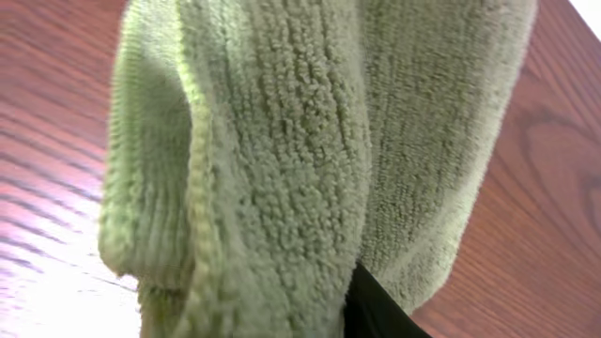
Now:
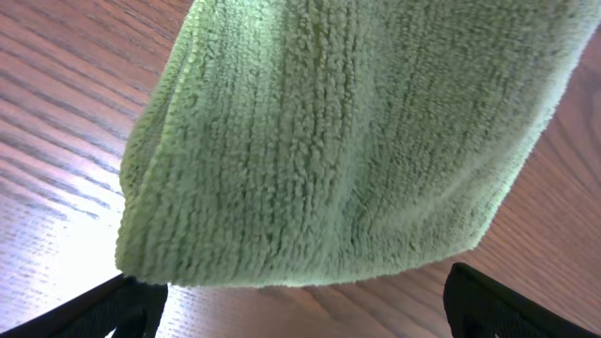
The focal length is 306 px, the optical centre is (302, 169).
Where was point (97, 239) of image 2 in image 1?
[27, 291]
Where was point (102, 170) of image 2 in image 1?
[36, 218]
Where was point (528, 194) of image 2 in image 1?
[476, 225]
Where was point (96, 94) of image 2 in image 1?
[29, 143]
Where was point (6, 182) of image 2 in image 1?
out of view
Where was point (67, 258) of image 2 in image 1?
out of view
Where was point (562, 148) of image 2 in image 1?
[504, 180]
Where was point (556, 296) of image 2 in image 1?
[514, 323]
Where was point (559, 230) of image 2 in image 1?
[510, 258]
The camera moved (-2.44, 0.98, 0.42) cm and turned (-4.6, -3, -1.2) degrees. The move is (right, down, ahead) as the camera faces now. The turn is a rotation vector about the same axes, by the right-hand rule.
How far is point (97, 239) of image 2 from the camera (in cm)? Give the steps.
Same point in image 1: (27, 291)
Lens distortion: small
With the camera's turn undone = (27, 291) rotated by (4.6, 3, 1.2) degrees = (59, 254)
Shift in x = 59 − 97 = -38 px
Pixels from centre = 59 − 302 = -243 px
Depth = (focal length × move right − pixels from centre × move ahead) ÷ shift = (306 × (-2.44) − (-243) × 0.42) ÷ (-38) = (-746.64 − (-102.06)) ÷ (-38) = -644.58 ÷ (-38) = 17.0 cm
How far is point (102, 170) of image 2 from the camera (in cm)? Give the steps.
Same point in image 1: (36, 218)
Lens distortion: small
With the camera's turn undone = (36, 218) rotated by (4.6, 3, 1.2) degrees = (64, 186)
Shift in x = 64 − 102 = -38 px
Pixels from centre = 64 − 302 = -238 px
Depth = (focal length × move right − pixels from centre × move ahead) ÷ shift = (306 × (-2.44) − (-238) × 0.42) ÷ (-38) = (-746.64 − (-99.96)) ÷ (-38) = -646.68 ÷ (-38) = 17.0 cm
